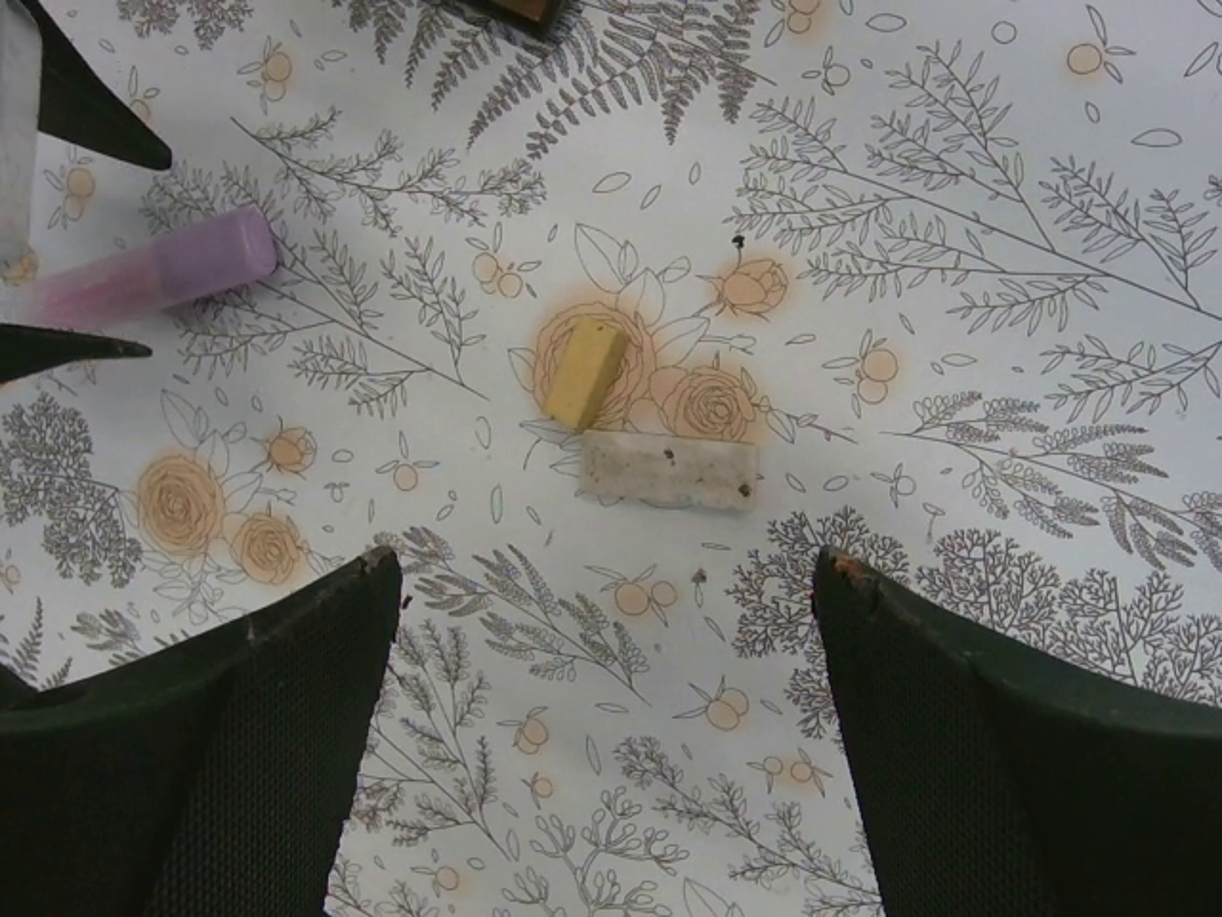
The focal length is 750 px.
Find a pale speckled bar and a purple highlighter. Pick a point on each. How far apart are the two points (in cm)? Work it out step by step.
Pale speckled bar: at (655, 469), depth ≈ 23.0 cm
Purple highlighter: at (222, 253), depth ≈ 25.1 cm
Offset in the image plane ≈ 16.2 cm
Depth offset = 25.1 − 23.0 = 2.1 cm
Total distance = √(offset in the image plane² + depth offset²) = √(16.2² + 2.1²) = 16.3 cm
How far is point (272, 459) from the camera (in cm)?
27.5
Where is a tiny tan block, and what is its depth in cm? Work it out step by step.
Position in the image: (596, 348)
Edge pixels: (565, 423), (606, 323)
Apparent size = √((606 − 565)² + (423 − 323)²) = 108 px
Actual size ≈ 3.2 cm
Depth = focal length × actual size ÷ apparent size = 750 × 3.2 ÷ 108 = 22.2 cm
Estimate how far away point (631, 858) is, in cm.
25.7
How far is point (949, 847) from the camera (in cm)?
9.0
